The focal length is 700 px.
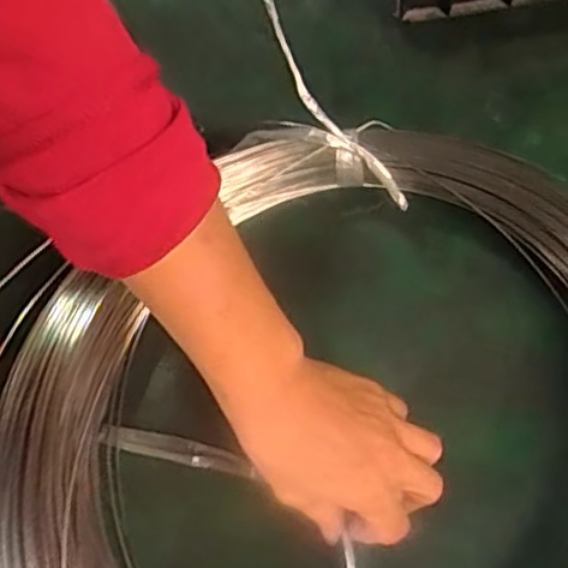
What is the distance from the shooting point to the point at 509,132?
1.636 feet

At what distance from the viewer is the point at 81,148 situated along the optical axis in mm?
268

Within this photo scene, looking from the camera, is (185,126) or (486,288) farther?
(486,288)

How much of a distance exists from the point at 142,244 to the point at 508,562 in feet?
0.92

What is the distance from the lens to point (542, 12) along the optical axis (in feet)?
1.73

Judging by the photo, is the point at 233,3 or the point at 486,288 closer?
the point at 486,288

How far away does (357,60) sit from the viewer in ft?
1.78

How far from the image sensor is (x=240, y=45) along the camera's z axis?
1.799ft

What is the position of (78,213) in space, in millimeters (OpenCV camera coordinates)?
(-79, -28, 285)

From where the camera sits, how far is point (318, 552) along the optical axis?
1.357 ft

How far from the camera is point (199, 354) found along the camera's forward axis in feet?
1.10

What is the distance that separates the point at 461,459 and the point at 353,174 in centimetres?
19.1

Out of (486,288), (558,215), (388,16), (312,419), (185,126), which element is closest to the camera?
(185,126)

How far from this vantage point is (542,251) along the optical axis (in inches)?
16.60

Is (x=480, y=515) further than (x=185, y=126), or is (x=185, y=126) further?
(x=480, y=515)

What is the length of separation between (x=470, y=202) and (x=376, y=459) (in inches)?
6.93

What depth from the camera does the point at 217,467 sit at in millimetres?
436

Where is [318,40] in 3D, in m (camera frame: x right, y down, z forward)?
(0.028, -0.198, 0.555)

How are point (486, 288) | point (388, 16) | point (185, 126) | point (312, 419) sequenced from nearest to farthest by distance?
1. point (185, 126)
2. point (312, 419)
3. point (486, 288)
4. point (388, 16)

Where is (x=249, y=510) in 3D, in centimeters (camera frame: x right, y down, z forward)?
(-1.8, 13.1, 42.9)

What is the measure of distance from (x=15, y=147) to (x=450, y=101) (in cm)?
34.5

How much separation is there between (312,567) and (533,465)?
0.14 meters

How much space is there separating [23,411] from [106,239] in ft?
0.54
